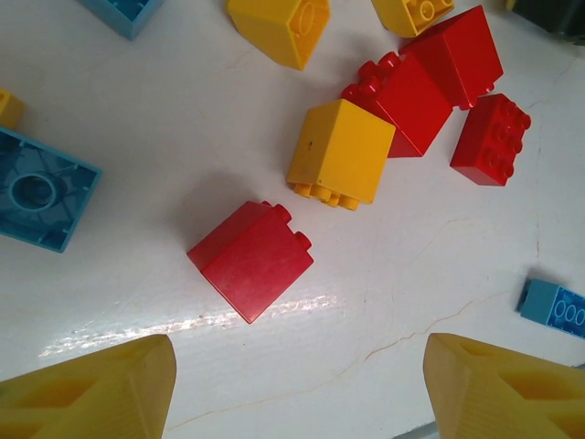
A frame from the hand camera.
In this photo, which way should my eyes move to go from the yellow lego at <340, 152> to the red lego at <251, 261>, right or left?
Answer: Left
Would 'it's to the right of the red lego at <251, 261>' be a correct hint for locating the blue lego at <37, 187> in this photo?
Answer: No
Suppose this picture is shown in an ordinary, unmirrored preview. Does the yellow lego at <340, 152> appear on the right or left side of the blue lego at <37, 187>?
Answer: Right
